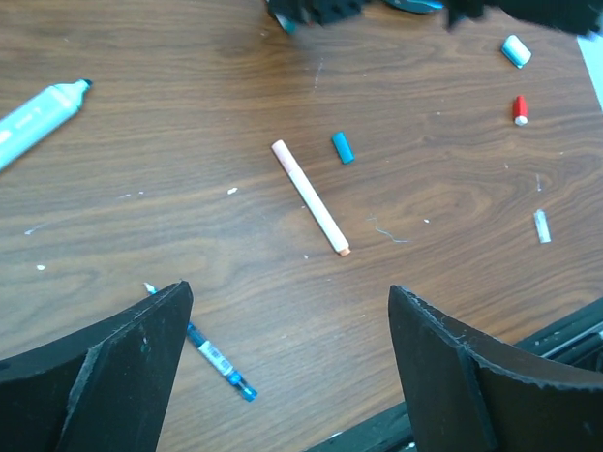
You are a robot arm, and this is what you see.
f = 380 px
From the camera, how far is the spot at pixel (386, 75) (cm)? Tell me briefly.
43.0 cm or so.
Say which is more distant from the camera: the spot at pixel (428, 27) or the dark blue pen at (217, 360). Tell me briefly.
The spot at pixel (428, 27).
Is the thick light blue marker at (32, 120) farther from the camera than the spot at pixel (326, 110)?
Nope
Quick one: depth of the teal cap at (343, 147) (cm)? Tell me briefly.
Maybe 37.4 cm.
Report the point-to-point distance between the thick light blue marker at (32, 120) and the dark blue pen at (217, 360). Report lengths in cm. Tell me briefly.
Estimated: 21.8 cm.
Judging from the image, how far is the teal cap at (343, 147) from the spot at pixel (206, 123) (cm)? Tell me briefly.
roughly 13.2 cm
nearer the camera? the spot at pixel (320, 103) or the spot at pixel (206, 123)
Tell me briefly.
The spot at pixel (206, 123) is closer to the camera.
